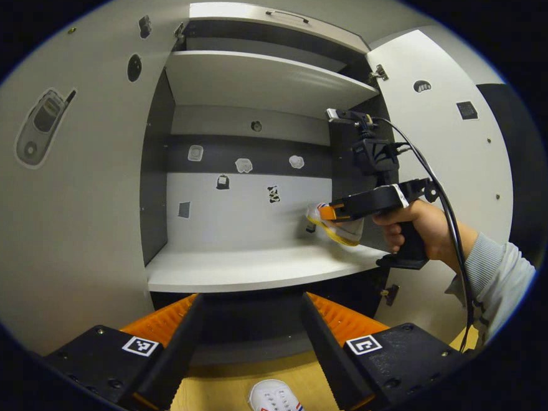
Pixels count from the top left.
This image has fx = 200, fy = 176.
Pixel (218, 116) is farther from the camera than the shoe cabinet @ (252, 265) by 156 mm.
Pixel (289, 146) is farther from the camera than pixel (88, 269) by 472 mm.
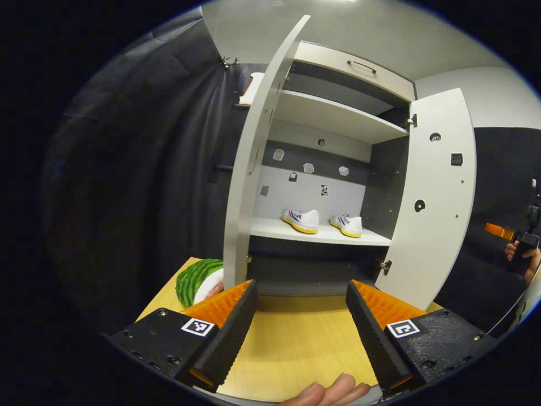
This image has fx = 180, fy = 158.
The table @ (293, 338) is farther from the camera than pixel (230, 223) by 168 mm.
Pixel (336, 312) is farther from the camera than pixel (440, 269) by 230 mm.
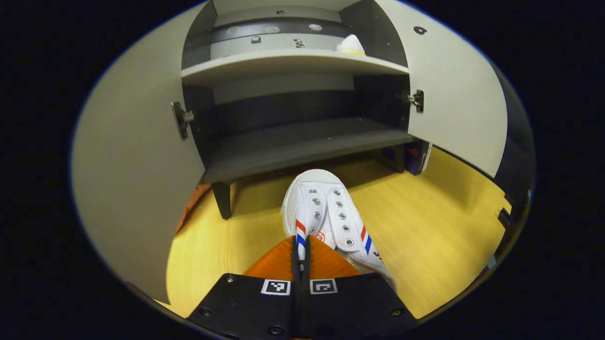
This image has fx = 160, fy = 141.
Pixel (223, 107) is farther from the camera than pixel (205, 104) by 109 mm.
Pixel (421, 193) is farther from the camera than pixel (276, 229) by 39 mm.
